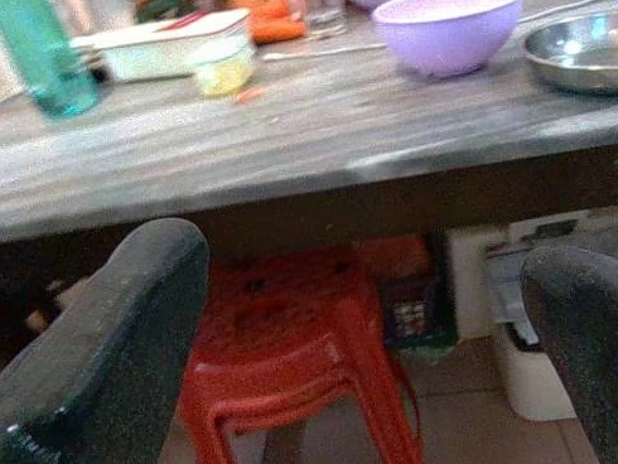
Need to know how much deeper the spot at (313,11) is than the small pale cup at (223,68). -> 13.6 cm
What's the camera's distance to the spot at (196,276)? -> 9.7 cm
The spot at (609,296) or the spot at (204,83): which one is farther away from the camera? -> the spot at (204,83)
How much greater is the camera distance to the spot at (155,110) than to the spot at (558,272)? -> 48.9 cm
please estimate depth for the spot at (244,67) -> 56.8 cm
What's the length of the vector from the spot at (155,110) to the small pale cup at (223,68)? -> 9.4 cm
Straight-line distance, the spot at (204,83) to the spot at (196,276)? -> 49.6 cm
